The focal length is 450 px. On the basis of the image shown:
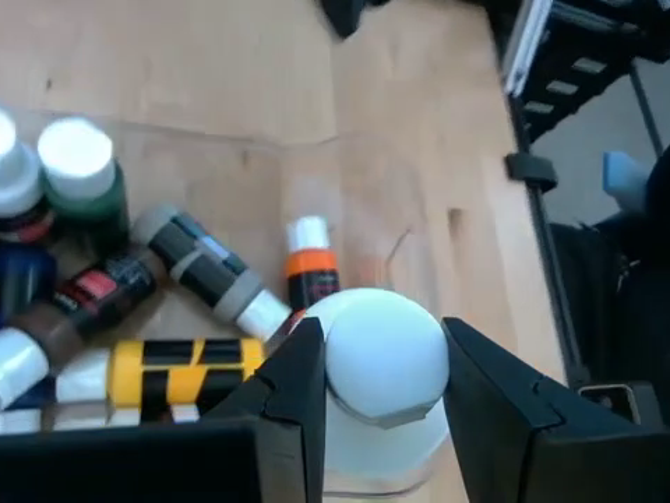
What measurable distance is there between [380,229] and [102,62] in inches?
8.95

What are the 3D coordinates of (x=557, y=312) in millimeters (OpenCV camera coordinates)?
(188, 51, 376)

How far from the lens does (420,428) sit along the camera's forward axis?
0.357ft

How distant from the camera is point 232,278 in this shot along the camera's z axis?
0.26 meters

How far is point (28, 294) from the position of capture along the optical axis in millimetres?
205

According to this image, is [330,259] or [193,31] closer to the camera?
[330,259]

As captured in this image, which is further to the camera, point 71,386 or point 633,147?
point 633,147

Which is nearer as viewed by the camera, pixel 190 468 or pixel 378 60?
pixel 190 468

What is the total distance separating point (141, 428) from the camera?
0.123 feet

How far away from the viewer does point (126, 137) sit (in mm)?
299

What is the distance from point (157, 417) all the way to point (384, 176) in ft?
0.77

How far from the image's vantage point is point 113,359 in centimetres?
22.3

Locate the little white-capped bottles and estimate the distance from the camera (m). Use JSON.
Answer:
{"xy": [4, 159], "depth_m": 0.176}

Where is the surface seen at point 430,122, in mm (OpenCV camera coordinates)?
(85, -115, 401)

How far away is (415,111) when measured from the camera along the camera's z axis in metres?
0.40

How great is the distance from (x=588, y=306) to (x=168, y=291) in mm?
615

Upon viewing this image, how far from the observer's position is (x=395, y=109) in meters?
0.39

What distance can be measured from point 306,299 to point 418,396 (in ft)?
0.58
